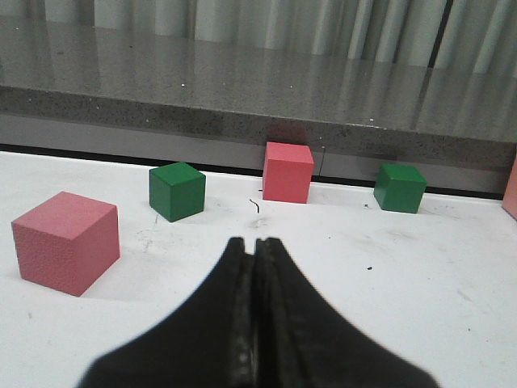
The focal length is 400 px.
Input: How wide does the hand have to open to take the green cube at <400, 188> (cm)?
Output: 6.5cm
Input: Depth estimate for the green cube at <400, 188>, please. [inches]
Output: 20.6in
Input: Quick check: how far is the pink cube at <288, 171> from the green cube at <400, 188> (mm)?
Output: 150mm
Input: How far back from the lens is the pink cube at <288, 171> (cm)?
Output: 50.8cm
